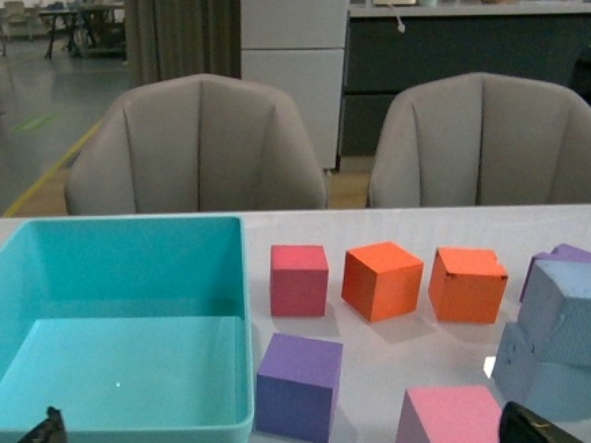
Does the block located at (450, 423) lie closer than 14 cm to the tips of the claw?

no

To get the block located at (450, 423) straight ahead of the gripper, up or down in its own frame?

down

